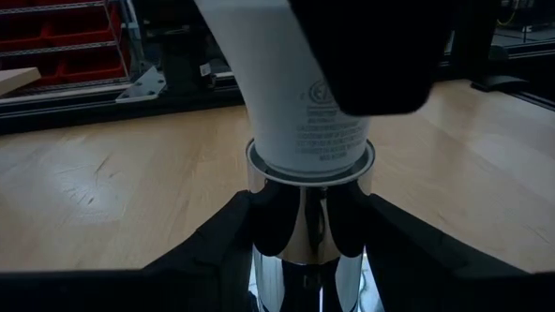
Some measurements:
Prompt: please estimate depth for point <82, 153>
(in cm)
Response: 29 cm

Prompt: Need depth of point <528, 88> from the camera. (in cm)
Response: 35 cm

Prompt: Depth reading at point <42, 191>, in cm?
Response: 24 cm

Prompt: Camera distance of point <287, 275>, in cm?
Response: 9 cm

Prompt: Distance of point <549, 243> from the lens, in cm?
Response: 15 cm

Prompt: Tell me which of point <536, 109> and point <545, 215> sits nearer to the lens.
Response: point <545, 215>

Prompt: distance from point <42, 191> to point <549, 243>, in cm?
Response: 33 cm

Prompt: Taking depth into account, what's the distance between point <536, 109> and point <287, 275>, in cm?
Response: 34 cm

